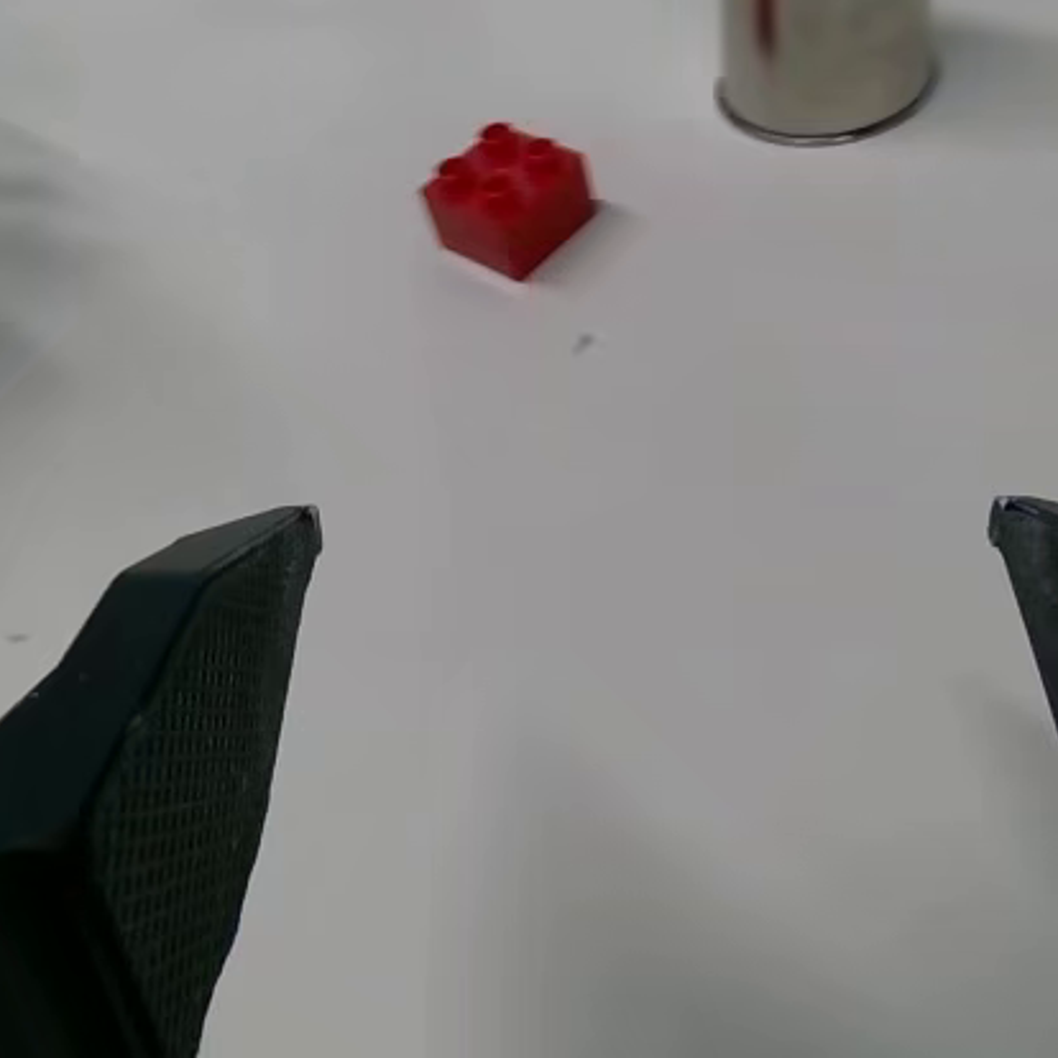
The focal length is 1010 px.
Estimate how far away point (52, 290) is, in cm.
30.1
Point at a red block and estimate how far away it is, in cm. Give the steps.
Location: (509, 198)
Edges: (451, 249), (565, 147)
Size in pixels = √((565 - 451)² + (249 - 147)²) = 153 px
Physical size ≈ 3.9 cm
Distance = focal length × physical size / size in pixels = 1010 × 3.9 / 153 = 25.7 cm
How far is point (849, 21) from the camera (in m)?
0.242
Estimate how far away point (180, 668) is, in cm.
6.8
